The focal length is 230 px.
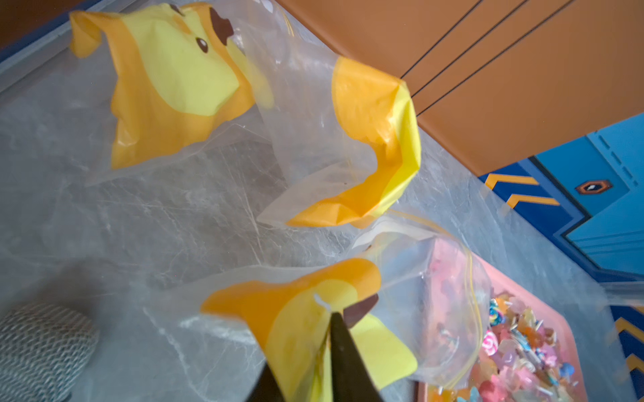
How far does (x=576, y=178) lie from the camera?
418mm

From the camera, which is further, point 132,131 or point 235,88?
point 235,88

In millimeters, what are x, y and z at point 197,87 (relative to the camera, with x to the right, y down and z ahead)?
(-66, -58, 126)

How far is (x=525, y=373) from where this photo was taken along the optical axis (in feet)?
0.895

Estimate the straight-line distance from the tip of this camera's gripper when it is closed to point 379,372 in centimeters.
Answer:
4.7

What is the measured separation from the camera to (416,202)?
12.88 inches

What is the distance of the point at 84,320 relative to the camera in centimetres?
12.4

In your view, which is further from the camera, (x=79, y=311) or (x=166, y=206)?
(x=166, y=206)

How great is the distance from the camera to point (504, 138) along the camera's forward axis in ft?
1.319

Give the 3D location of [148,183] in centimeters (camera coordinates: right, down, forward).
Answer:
(-12.7, -1.0, 17.2)

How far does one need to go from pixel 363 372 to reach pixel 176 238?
0.526ft

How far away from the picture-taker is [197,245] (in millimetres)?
176

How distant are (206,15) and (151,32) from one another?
4.2cm

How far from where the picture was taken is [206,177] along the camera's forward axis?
194 millimetres

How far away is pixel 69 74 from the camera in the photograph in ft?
0.551

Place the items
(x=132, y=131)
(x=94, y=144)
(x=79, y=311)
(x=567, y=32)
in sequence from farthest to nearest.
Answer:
(x=567, y=32) > (x=94, y=144) > (x=79, y=311) > (x=132, y=131)

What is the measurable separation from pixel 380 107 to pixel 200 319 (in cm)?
17.6

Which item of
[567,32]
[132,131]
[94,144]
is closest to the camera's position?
[132,131]

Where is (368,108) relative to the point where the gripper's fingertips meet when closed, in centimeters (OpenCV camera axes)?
(2.6, -9.1, 1.4)

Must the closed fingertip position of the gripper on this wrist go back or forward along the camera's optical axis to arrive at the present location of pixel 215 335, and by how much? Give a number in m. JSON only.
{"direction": "forward", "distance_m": 0.069}

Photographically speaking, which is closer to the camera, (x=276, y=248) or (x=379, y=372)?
(x=379, y=372)

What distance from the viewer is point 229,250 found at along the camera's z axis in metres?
0.186

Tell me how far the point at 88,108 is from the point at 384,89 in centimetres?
21.1

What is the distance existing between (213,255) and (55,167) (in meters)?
0.114

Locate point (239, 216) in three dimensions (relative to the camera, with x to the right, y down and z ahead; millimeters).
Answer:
(-66, 15, 198)

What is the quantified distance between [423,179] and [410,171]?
0.277m

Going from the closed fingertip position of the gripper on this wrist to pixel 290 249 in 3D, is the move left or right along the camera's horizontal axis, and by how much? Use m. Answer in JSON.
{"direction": "left", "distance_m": 0.023}
